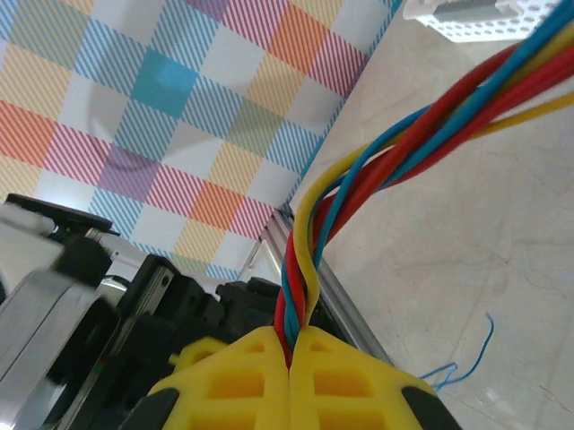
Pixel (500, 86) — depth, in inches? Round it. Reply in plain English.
Pixel (500, 86) has a depth from the camera of 3 in.
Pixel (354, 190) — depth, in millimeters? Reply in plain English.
Pixel (354, 190) sits 93 mm from the camera.
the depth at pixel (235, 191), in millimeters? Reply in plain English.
Pixel (235, 191) appears at a camera distance of 713 mm.
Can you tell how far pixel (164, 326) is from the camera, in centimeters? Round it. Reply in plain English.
In camera coordinates, pixel (164, 326) has a depth of 16 cm.
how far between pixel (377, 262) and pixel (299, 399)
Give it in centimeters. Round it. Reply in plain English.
Measured in 3D, the distance from pixel (377, 262) to pixel (299, 399) is 39 cm.
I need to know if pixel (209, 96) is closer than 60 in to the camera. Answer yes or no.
Yes.
